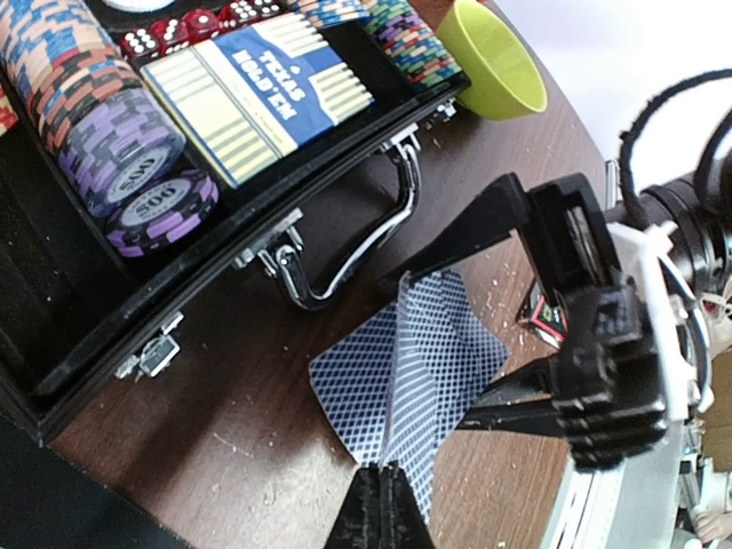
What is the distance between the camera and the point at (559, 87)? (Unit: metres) About 0.498 m.
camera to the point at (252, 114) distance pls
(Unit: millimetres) About 137 mm.
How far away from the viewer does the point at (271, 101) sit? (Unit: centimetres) About 14.3 cm.
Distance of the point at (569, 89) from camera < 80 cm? Yes.
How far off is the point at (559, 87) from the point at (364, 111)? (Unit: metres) About 0.484 m.
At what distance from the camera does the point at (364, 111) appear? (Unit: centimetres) About 17.9 cm.
